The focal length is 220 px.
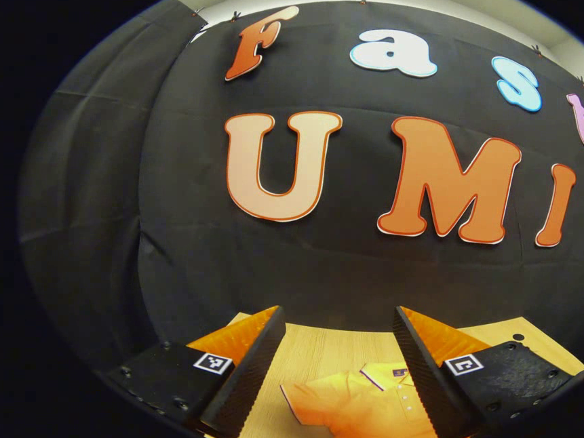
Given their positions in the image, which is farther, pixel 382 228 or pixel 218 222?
pixel 218 222

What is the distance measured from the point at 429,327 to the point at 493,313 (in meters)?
0.689

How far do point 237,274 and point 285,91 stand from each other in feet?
1.980

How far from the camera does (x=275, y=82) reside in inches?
19.35

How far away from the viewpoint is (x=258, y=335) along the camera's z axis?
10.7 cm

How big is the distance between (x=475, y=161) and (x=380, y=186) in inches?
9.14

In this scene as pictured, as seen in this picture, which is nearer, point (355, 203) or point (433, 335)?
point (433, 335)

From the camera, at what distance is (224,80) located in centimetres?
55.6

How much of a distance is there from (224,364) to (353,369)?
518 millimetres

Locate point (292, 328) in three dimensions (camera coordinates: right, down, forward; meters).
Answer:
(-0.018, 0.390, 0.608)

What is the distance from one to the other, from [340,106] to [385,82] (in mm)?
134

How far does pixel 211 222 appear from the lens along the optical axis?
24.04 inches

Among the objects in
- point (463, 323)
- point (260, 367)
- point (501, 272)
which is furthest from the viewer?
point (463, 323)

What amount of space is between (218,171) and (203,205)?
0.118 meters

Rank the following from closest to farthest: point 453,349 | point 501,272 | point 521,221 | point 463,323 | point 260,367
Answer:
1. point 453,349
2. point 260,367
3. point 521,221
4. point 501,272
5. point 463,323

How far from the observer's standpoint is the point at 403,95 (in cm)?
37.4

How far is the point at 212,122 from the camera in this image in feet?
1.888

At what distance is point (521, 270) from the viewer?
31.8cm

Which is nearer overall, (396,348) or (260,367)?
(260,367)

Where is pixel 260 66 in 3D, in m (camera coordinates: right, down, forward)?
(-0.128, -0.511, 0.498)

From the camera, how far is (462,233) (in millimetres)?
388

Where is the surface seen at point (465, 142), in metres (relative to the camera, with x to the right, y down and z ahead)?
(0.361, -0.193, 0.327)

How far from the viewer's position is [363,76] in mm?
404
